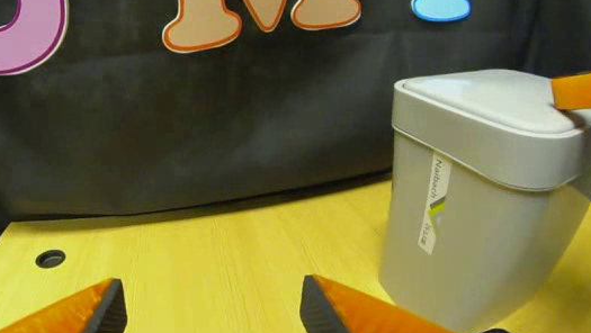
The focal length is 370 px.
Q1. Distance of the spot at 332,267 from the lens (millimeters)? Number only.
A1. 491

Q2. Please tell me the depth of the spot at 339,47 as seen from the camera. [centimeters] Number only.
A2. 53.7

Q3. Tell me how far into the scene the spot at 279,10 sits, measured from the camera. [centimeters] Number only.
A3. 46.6

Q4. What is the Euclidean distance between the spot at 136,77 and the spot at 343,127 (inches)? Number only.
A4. 13.5

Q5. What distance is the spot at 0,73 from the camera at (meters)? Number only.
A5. 0.339

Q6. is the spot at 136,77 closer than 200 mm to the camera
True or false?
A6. False

